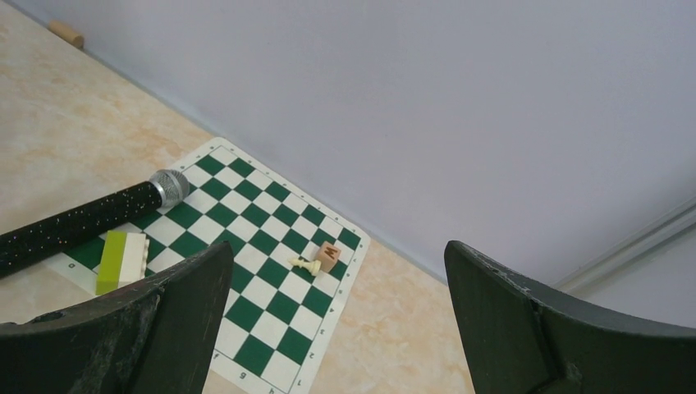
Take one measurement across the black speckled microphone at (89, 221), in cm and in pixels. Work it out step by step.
True span ≈ 3.8 cm
Opposite edges: (83, 205), (96, 236)
Span in the image = √((96 - 83)² + (236 - 205)²) = 34 px
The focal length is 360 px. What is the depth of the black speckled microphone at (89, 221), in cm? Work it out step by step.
Depth = focal length · true span / span in the image = 360 · 3.8 / 34 = 40.2 cm
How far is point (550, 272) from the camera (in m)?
0.623
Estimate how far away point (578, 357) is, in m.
0.064
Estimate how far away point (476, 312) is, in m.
0.113
